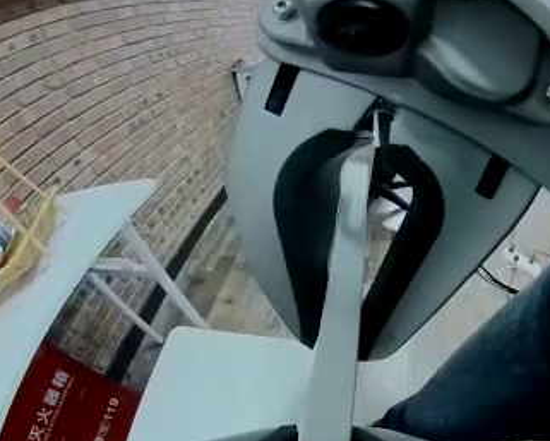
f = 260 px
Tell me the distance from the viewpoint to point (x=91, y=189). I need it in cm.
54.2
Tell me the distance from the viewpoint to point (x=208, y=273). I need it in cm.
133.3
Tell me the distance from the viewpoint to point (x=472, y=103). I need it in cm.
7.0
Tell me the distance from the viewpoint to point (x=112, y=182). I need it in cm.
102.7
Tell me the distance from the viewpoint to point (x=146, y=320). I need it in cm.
111.1
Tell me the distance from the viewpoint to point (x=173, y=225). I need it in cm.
139.0
